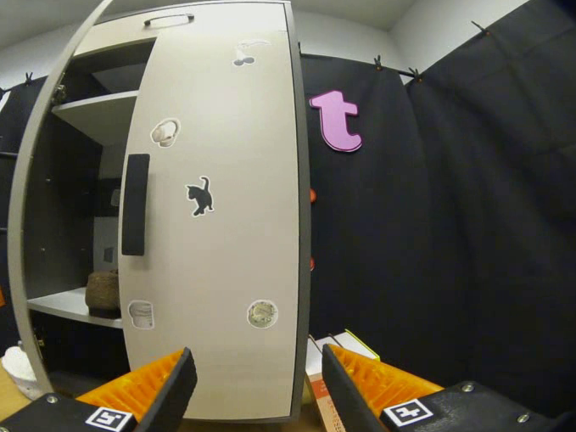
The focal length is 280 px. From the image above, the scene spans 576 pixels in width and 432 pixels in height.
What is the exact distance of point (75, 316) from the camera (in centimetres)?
33.1

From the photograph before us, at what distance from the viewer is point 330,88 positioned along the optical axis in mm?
979

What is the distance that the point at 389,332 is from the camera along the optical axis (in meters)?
0.828

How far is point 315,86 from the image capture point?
0.971 m

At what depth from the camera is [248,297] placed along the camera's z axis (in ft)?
1.135

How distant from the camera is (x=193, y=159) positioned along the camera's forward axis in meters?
0.356

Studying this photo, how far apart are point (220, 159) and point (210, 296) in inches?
8.44

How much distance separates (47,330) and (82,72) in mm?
714

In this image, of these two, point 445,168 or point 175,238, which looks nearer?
point 175,238

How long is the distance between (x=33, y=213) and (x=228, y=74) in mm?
482

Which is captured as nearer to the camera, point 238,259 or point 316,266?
point 238,259

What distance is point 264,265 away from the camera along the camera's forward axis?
1.170 ft

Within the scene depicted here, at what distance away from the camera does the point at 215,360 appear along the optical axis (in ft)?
1.061

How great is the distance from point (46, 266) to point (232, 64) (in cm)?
59.6

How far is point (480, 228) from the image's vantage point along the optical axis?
2.425 feet

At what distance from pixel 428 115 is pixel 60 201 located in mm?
1323

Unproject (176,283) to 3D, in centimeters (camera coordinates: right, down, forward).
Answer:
(-14.7, 10.2, 32.7)

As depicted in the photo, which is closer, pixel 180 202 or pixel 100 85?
pixel 180 202

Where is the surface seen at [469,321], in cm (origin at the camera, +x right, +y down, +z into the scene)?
(63.4, 39.0, 70.0)

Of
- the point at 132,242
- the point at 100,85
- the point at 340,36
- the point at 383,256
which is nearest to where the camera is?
the point at 132,242

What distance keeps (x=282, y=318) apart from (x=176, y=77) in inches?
18.42

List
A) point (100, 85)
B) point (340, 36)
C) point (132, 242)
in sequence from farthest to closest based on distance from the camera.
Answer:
point (340, 36)
point (100, 85)
point (132, 242)

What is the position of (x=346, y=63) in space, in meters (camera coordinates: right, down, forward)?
(0.294, -0.789, 1.039)
